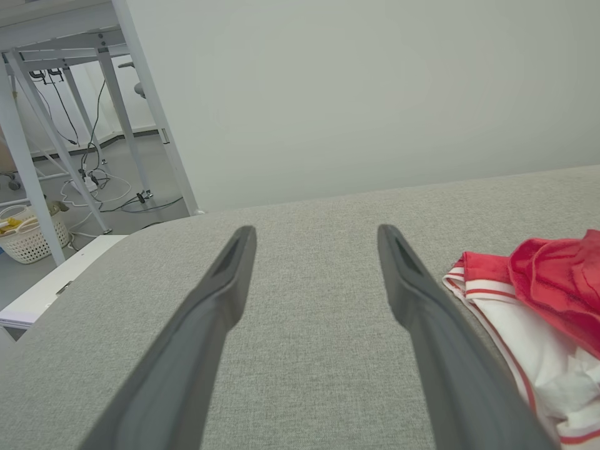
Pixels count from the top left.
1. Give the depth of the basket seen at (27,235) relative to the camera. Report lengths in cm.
The depth of the basket seen at (27,235) is 114.6 centimeters.
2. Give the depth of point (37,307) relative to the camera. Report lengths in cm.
The depth of point (37,307) is 67.0 centimeters.
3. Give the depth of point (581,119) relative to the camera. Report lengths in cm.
The depth of point (581,119) is 59.6 centimeters.
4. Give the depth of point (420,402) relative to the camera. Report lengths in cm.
The depth of point (420,402) is 19.9 centimeters.
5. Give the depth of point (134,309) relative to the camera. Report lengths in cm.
The depth of point (134,309) is 32.2 centimeters.
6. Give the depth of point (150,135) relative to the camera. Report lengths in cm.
The depth of point (150,135) is 290.6 centimeters.
